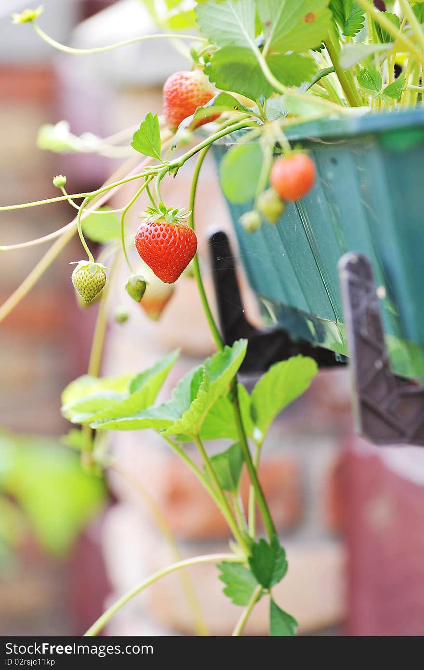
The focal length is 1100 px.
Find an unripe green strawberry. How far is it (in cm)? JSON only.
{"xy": [88, 279], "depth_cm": 48.6}
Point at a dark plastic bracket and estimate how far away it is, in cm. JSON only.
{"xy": [240, 325], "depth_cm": 65.1}
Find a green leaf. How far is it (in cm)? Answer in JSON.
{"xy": [186, 397], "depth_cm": 56.1}
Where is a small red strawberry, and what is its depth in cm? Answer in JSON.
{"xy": [165, 243], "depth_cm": 49.3}
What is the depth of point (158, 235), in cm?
49.5
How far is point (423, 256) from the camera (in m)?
0.425
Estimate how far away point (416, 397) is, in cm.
47.4
